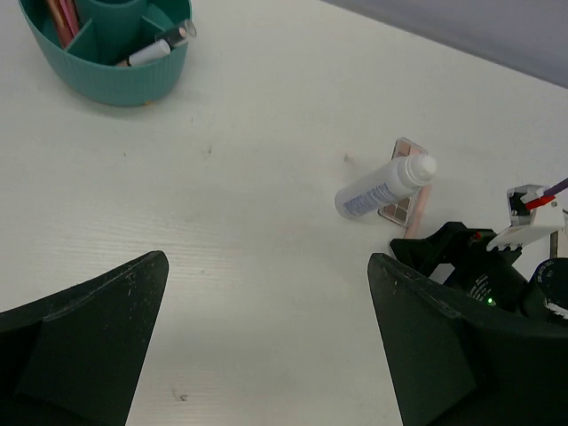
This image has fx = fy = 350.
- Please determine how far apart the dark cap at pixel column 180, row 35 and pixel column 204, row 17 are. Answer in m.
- 0.171 meters
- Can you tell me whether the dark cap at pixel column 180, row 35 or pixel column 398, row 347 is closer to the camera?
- pixel column 398, row 347
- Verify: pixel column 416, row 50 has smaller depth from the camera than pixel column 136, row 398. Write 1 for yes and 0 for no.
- 0
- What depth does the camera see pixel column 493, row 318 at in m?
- 0.076 meters
